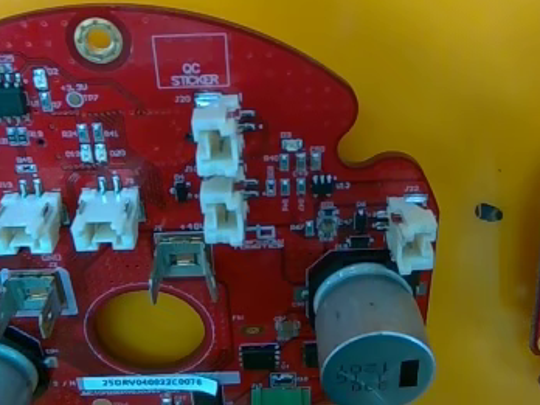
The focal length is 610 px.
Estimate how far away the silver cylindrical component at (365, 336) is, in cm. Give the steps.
True span ≈ 1.5 cm
Edges: (319, 344), (424, 328)
Span in the image = √((424 − 319)² + (344 − 328)²) = 106 px
Depth = focal length × true span / span in the image = 610 × 1.5 / 106 = 8.6 cm
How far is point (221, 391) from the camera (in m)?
0.10
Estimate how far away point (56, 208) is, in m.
0.09
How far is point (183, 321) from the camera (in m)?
0.10
